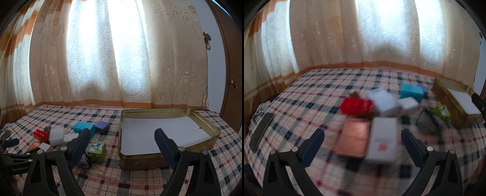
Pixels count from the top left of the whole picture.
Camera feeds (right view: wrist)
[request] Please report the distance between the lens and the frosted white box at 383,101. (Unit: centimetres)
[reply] It's 19 cm away.
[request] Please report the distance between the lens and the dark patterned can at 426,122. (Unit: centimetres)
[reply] It's 14 cm away.
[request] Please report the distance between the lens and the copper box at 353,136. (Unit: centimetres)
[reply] It's 14 cm away.
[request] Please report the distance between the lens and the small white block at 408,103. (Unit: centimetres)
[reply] It's 19 cm away.
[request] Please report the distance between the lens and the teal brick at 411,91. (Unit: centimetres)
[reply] It's 21 cm away.
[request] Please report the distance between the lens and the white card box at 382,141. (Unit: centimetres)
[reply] It's 12 cm away.
